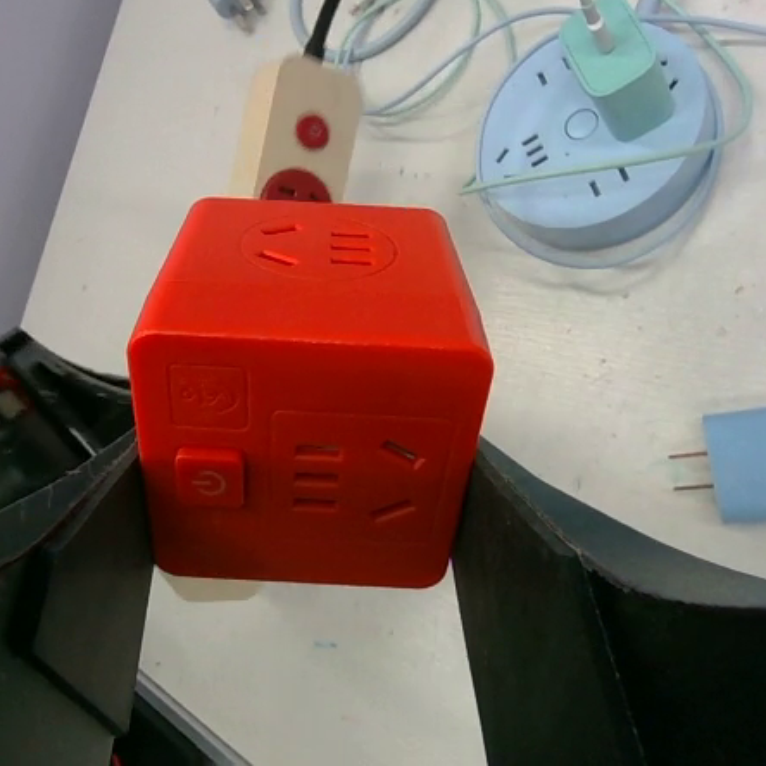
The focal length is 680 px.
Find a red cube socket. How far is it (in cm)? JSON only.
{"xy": [309, 361], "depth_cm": 10.8}
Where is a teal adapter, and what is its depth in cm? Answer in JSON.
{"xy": [625, 80], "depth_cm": 25.6}
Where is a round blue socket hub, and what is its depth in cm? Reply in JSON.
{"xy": [601, 218], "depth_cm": 29.4}
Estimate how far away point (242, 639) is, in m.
0.399
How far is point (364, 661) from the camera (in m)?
0.350
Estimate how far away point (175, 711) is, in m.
0.418
